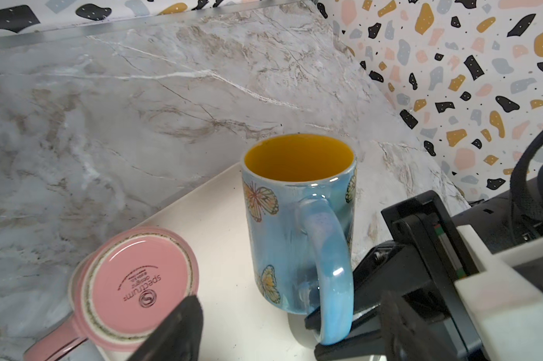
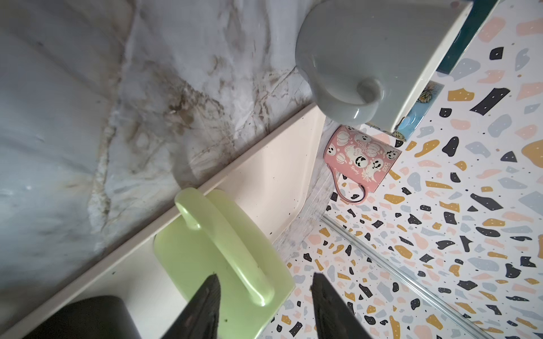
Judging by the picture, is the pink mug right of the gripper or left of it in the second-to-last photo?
Left

